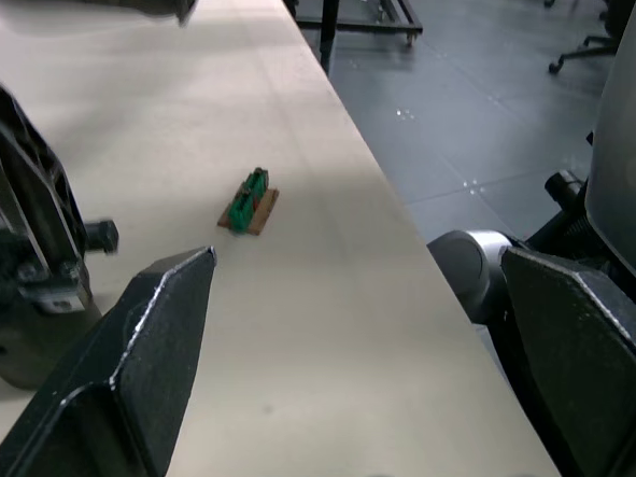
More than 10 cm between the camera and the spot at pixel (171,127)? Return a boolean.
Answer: true
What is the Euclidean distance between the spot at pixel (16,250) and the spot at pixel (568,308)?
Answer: about 17.9 cm
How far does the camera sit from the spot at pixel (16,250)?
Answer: about 15.9 cm
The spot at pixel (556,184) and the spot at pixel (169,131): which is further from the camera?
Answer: the spot at pixel (556,184)
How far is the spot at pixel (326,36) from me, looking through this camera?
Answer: about 94.5 cm
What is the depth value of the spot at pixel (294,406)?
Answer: about 19.6 cm
